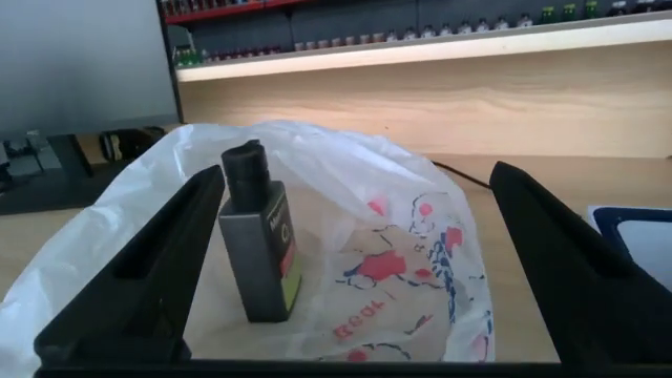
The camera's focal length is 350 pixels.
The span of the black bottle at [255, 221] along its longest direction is 14.1 centimeters.
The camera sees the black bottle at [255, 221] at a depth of 23.7 centimeters.
